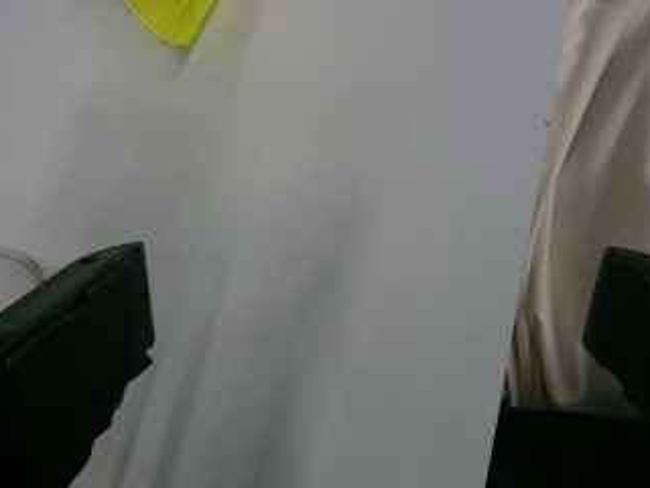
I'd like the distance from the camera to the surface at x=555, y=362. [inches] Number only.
9.5
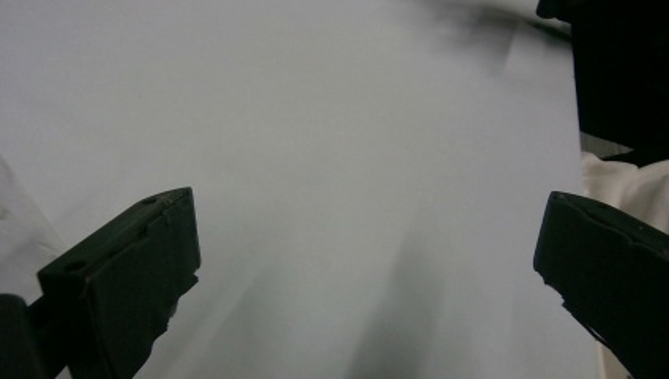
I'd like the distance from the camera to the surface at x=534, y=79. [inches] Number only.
11.3
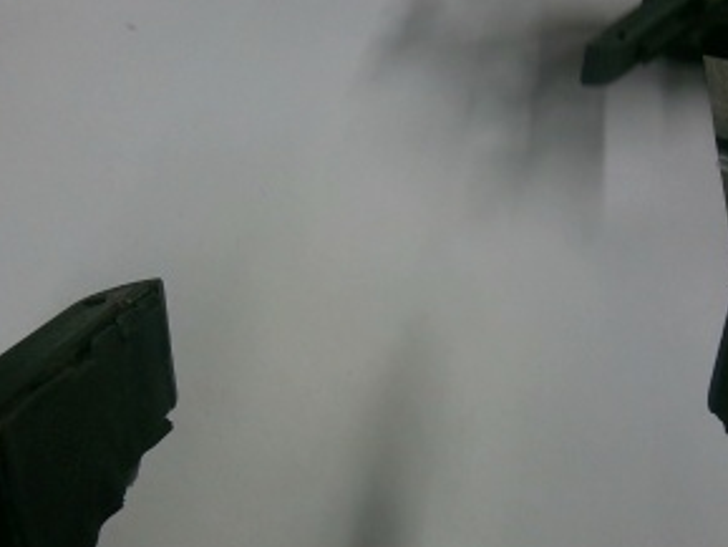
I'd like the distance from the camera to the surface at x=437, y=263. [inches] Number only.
8.9
